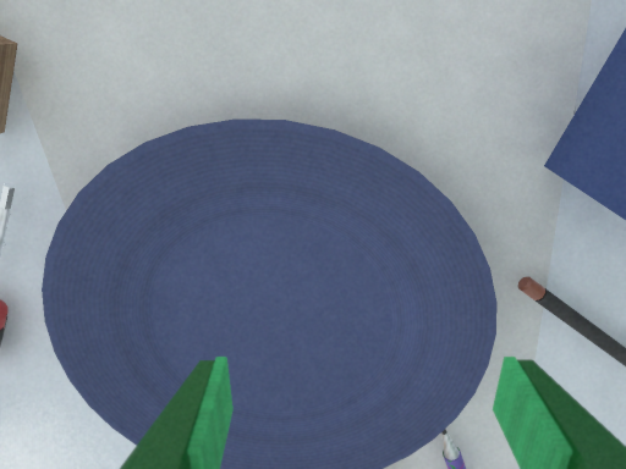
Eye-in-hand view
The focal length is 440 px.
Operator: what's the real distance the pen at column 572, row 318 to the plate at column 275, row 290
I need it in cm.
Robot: 13.2 centimetres
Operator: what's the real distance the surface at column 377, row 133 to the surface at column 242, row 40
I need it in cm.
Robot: 5.9 centimetres
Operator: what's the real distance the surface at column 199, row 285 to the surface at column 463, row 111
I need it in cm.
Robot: 13.0 centimetres
